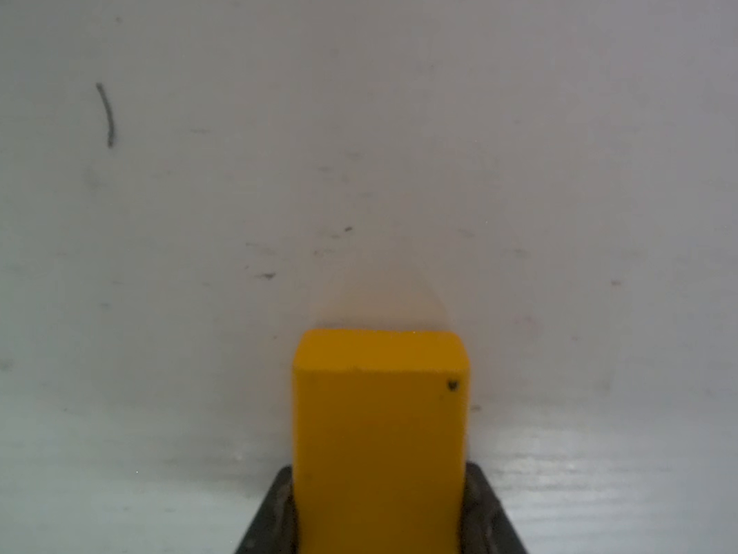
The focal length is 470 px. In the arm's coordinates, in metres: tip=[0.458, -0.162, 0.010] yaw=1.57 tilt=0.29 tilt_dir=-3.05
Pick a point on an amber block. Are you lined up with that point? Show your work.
Amber block: at (380, 425)
Going straight down, the gripper lands at: (383, 488)
Gap right in the picture ≈ 0.000 m
Gap up in the picture ≈ 0.023 m
Picture right, in the arm's axes = (cos(yaw), sin(yaw)) = (cos(1.57), sin(1.57)) = (0.001, 1.000)
Picture up, in the arm's axes = (-sin(yaw), cos(yaw)) = (-1.000, 0.001)
Move = gap right × picture right + gap up × picture up = 0.000 × (0.001, 1.000) + 0.023 × (-1.000, 0.001) = (-0.023, 0.000) m
Goal = tip + move = (0.458, -0.162) + (-0.023, 0.000) = (0.435, -0.162) m
Length of the move = √((-0.023)² + 0.000²) = 0.023 m
Lined up (within 0.02 m)? 0.023 ≥ 0.02, so no
